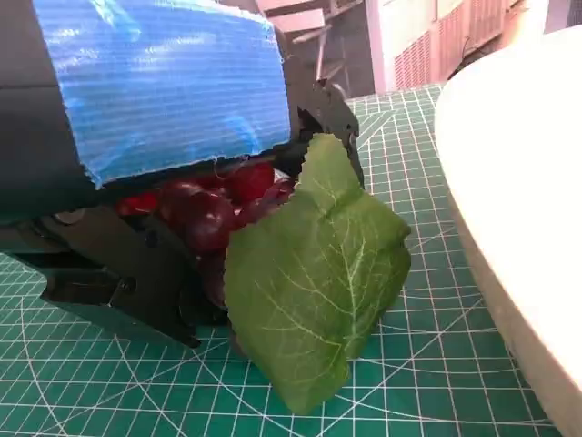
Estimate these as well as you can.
* **the spot at pixel <199, 369> distance from lens:** 13.3 cm
* **nearer of the spot at pixel <130, 418> and the spot at pixel <549, 106>:** the spot at pixel <130, 418>
* **the spot at pixel <77, 358> z-depth:** 15.2 cm
* **the spot at pixel <555, 66> depth value:** 16.4 cm
* **the spot at pixel <135, 422> distance from lens:** 12.2 cm
* **the spot at pixel <165, 373> observed depth:** 13.5 cm
